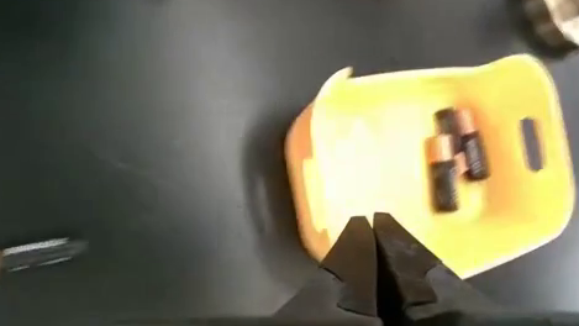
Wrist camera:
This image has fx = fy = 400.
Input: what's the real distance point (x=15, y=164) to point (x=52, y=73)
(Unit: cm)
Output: around 4.1 cm
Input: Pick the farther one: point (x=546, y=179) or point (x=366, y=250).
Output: point (x=546, y=179)
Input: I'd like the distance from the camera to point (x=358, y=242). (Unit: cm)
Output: around 8.7 cm
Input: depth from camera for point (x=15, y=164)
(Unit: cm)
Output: around 16.9 cm
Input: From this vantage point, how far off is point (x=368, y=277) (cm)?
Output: around 7.1 cm
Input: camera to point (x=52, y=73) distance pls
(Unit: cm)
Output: around 17.5 cm
